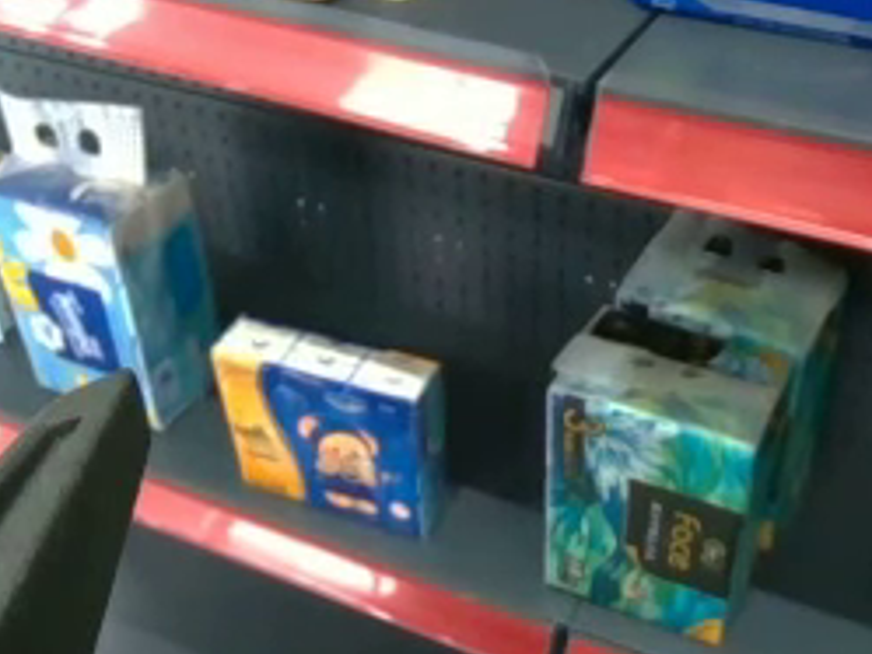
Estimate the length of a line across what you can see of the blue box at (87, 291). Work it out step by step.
True size ≈ 15.7 cm
Edges: (12, 307), (205, 268)
Size in pixels = sqrt((205 - 12)^2 + (307 - 268)^2) = 197 px
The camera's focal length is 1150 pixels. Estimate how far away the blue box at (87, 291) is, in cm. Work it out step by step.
Distance from the camera = focal length * true size / size in pixels = 1150 * 15.7 / 197 = 91.6 cm
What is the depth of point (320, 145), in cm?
94.7
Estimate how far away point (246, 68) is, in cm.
58.5
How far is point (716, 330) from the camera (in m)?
0.725
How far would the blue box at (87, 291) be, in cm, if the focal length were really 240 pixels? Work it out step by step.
Distance from the camera = focal length * true size / size in pixels = 240 * 15.7 / 197 = 19.1 cm
